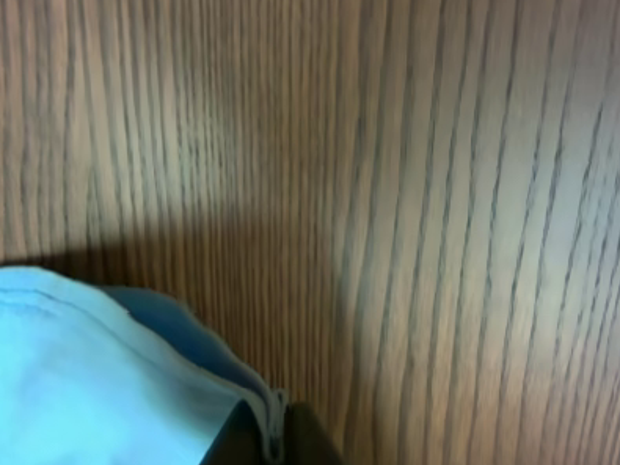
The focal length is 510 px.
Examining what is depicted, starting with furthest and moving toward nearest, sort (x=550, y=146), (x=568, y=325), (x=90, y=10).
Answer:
(x=568, y=325) → (x=550, y=146) → (x=90, y=10)

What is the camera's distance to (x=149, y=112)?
177mm

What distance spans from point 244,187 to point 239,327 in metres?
0.057

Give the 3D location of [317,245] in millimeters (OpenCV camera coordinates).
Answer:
(3, 5, 194)

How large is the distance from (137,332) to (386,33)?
13.9cm

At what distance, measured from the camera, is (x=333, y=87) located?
179 mm

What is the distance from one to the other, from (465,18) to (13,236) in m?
0.181

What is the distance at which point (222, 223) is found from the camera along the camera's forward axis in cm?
19.0

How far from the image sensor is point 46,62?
0.558 ft

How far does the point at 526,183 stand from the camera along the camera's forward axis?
0.193 m

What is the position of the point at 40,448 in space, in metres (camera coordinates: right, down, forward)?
(-0.110, 0.088, 0.197)

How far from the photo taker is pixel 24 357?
0.188 metres

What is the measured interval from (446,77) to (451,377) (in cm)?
11.8

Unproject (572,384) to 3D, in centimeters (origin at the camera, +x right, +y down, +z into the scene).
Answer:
(10.8, 6.3, 21.8)

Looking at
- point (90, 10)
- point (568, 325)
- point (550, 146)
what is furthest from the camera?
point (568, 325)

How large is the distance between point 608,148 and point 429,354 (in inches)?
3.96

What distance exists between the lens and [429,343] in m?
0.207

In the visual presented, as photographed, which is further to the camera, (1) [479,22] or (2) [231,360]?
(2) [231,360]

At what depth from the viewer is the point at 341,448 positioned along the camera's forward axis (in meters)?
0.220

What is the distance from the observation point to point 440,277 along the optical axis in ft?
0.660

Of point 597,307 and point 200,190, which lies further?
point 597,307

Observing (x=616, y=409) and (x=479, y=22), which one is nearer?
(x=479, y=22)

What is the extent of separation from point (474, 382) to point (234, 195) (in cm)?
12.5
